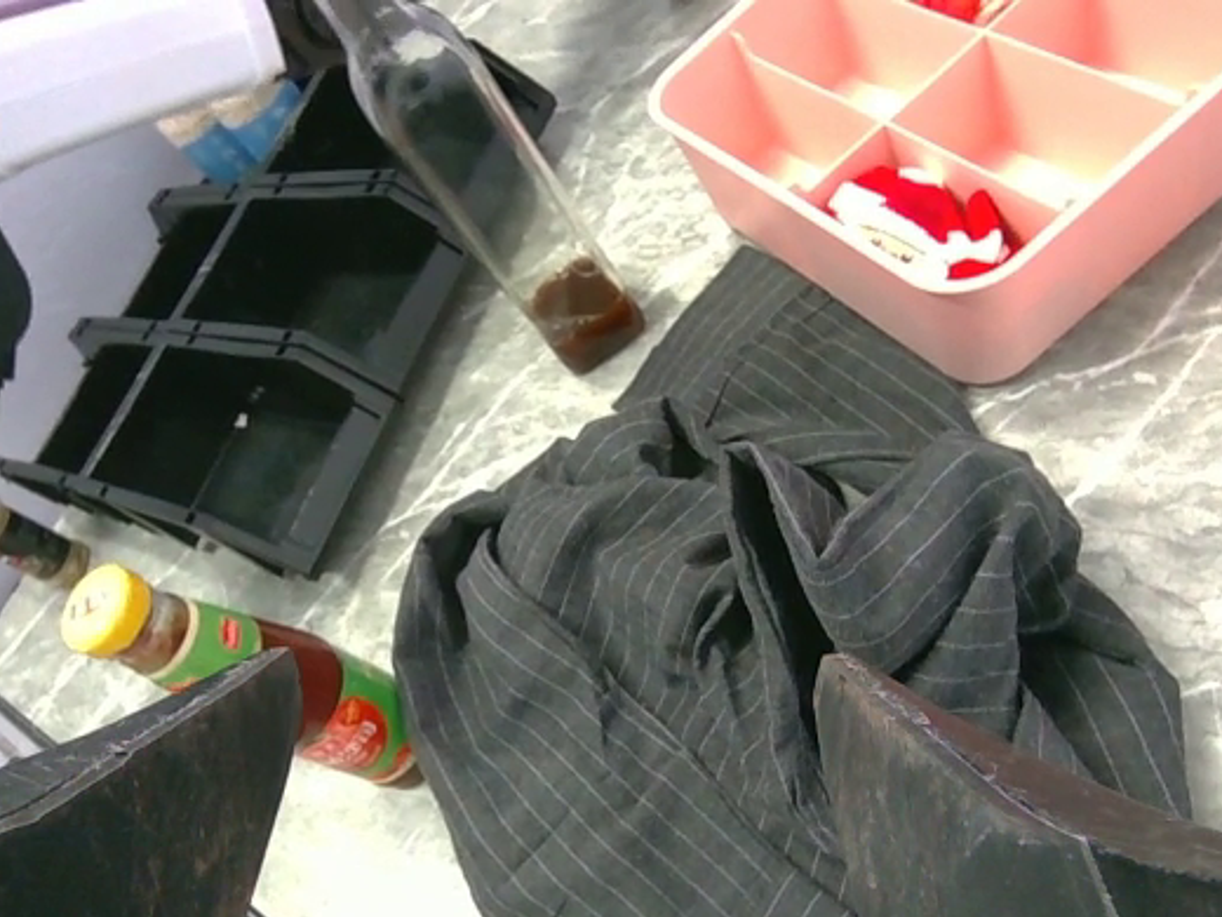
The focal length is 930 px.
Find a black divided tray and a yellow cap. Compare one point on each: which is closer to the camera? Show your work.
Black divided tray: pixel (224, 422), depth ≈ 65.3 cm
Yellow cap: pixel (104, 617), depth ≈ 32.9 cm
Comparison: 32.9 < 65.3
Answer: yellow cap
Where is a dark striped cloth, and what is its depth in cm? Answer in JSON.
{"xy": [621, 617], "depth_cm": 40.6}
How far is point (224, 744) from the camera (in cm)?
12.0
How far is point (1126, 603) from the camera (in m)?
0.352
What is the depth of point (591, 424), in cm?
43.6
